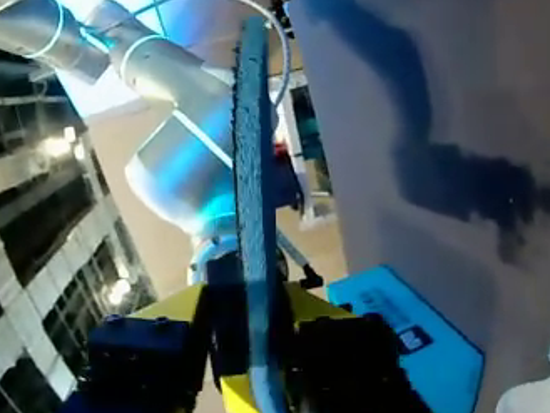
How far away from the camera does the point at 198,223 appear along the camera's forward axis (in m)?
0.382

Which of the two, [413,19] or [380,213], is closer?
[413,19]

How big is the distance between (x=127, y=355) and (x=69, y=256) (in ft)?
21.847

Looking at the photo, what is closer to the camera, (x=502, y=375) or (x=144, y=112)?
(x=502, y=375)

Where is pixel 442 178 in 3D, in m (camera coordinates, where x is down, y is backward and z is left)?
(-0.031, -0.437, -0.224)

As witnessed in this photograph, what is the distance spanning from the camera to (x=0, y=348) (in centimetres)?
338.2

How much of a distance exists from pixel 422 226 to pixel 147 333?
20.64 inches

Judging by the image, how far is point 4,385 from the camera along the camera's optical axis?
317.9 centimetres

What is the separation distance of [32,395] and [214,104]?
5.497 metres

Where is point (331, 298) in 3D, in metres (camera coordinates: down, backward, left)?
(0.186, -0.689, -0.114)

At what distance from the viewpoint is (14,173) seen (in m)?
4.496

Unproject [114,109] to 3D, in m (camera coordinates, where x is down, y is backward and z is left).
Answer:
(-0.581, -1.975, 0.996)

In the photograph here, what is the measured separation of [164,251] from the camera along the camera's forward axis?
8.465 ft

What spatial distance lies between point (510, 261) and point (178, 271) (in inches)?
102.31

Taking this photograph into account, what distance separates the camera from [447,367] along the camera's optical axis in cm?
42.3

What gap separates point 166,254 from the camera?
2598mm

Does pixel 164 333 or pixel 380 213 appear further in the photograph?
pixel 380 213

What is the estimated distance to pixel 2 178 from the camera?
419.7cm

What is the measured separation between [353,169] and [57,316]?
19.338 ft

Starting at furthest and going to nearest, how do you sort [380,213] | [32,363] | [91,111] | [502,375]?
[32,363], [91,111], [380,213], [502,375]

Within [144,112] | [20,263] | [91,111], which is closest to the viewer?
[91,111]

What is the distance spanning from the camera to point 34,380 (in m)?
3.797

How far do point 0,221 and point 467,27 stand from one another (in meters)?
5.626
